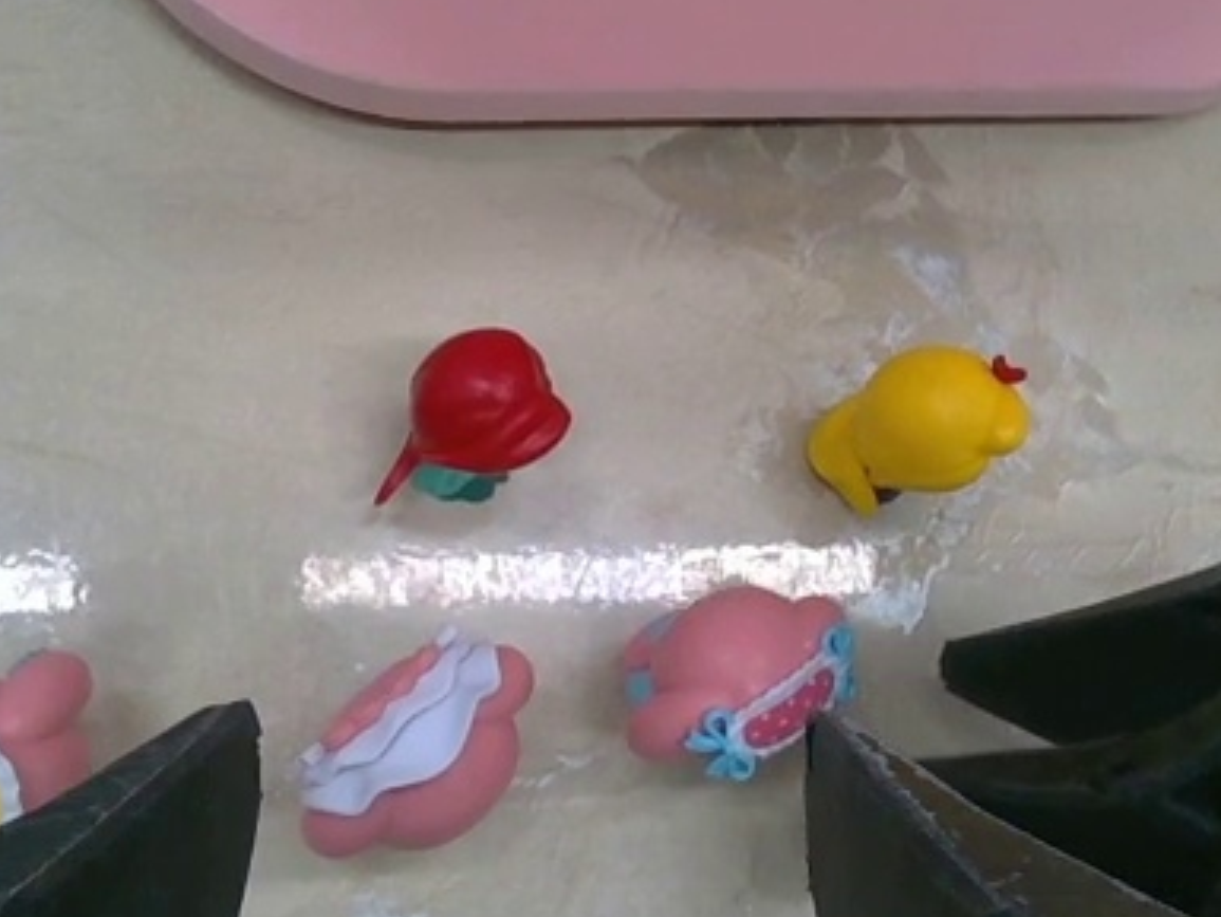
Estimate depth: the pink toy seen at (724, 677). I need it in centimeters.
about 27.2 cm
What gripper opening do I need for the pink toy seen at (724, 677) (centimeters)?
about 5.1 cm
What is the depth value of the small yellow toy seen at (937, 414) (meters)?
about 0.298 m
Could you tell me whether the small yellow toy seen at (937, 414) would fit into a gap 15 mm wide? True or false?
false
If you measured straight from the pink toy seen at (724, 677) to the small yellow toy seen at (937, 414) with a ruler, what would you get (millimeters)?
about 85 mm
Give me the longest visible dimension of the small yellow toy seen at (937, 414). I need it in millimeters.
about 55 mm
